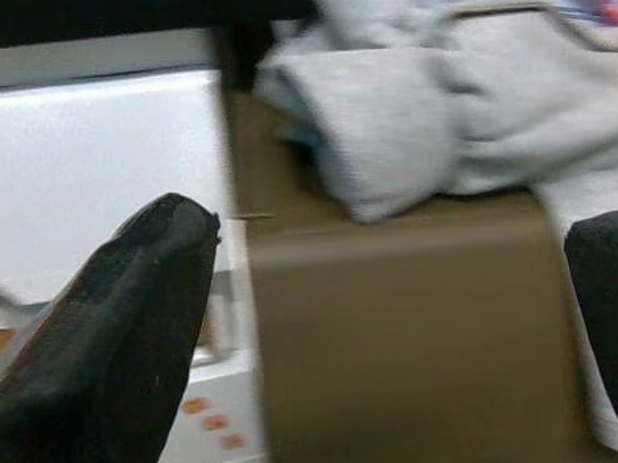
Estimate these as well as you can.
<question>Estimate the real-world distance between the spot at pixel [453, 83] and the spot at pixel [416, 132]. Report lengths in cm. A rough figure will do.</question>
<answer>2 cm</answer>
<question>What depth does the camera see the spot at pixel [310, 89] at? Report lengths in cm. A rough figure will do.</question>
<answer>19 cm</answer>
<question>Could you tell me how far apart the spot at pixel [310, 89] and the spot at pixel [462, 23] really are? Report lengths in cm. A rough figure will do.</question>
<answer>6 cm</answer>
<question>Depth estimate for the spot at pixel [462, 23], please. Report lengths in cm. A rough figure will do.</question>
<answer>19 cm</answer>
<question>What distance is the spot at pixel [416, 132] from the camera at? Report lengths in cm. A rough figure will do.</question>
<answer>20 cm</answer>
